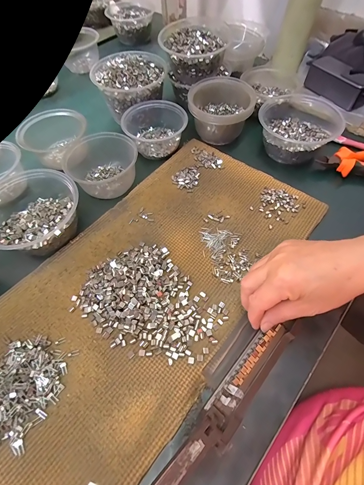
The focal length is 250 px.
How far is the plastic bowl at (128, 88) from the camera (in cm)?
49.5
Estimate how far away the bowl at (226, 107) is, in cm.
45.6
